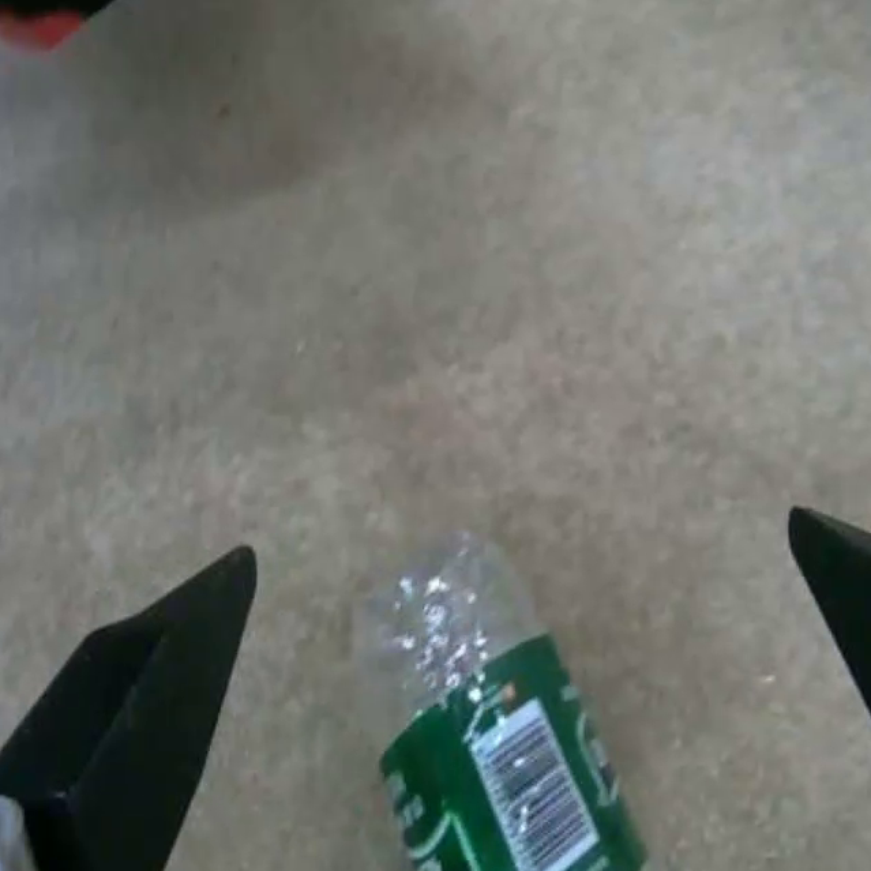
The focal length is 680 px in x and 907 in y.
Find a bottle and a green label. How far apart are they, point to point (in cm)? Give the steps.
Bottle: pixel (524, 844), depth ≈ 16.5 cm
Green label: pixel (500, 783), depth ≈ 17.0 cm
Gap across the image ≈ 1.1 cm
Depth gap = 17.0 - 16.5 = 0.5 cm
Straight-line distance = √(gap across the image² + depth gap²) = √(1.1² + 0.5²) = 1.2 cm
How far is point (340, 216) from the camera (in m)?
0.341
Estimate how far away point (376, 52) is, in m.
0.401
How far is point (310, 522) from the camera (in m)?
0.268
